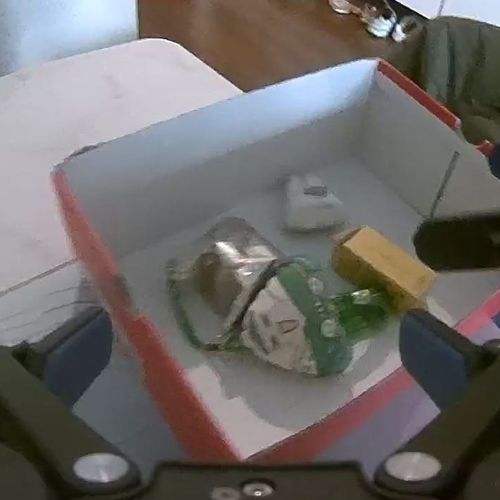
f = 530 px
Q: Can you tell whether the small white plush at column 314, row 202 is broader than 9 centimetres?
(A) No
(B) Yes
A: (A)
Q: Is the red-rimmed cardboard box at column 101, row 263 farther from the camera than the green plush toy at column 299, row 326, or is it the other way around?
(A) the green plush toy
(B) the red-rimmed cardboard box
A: (A)
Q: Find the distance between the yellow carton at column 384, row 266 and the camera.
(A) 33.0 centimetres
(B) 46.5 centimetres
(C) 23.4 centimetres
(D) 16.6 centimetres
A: (A)
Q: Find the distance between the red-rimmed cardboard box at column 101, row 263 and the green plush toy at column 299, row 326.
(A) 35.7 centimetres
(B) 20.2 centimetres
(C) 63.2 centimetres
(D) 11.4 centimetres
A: (D)
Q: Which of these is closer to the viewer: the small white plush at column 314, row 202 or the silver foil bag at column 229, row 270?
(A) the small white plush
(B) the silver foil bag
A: (B)
